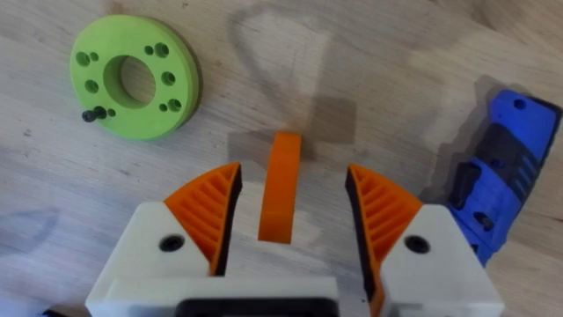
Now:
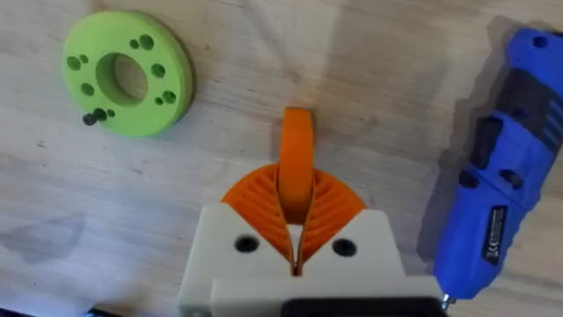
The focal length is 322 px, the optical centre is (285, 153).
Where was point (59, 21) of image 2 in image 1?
[73, 15]
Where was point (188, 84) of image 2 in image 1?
[195, 95]
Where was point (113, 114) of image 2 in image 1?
[113, 114]
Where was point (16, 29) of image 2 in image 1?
[25, 16]
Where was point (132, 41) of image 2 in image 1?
[147, 47]
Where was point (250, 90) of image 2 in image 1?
[253, 108]
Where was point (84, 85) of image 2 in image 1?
[88, 82]
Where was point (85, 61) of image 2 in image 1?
[95, 59]
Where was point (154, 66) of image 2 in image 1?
[164, 74]
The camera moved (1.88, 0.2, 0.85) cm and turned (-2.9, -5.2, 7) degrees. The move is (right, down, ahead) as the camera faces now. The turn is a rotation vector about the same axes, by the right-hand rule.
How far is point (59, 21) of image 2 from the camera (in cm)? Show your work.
Match in image 1: (73, 15)
Lens distortion: small
With the camera's turn undone = (73, 15) rotated by (2.9, 5.2, -7) degrees = (94, 28)
Disparity in x = 94 - 59 = 35 px
Pixels from centre = 94 - 285 = -191 px
Depth = (focal length × move right - pixels from centre × move ahead) / disparity = (322 × 1.88 - (-191) × 0.85) / 35 = (605.36 - (-162.35)) / 35 = 767.71 / 35 = 21.9 cm
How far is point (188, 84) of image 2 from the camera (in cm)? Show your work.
Match in image 1: (195, 95)
Lens distortion: small
With the camera's turn undone = (195, 95) rotated by (2.9, 5.2, -7) degrees = (218, 89)
Disparity in x = 218 - 188 = 30 px
Pixels from centre = 218 - 285 = -67 px
Depth = (focal length × move right - pixels from centre × move ahead) / disparity = (322 × 1.88 - (-67) × 0.85) / 30 = (605.36 - (-56.95)) / 30 = 662.31 / 30 = 22.1 cm
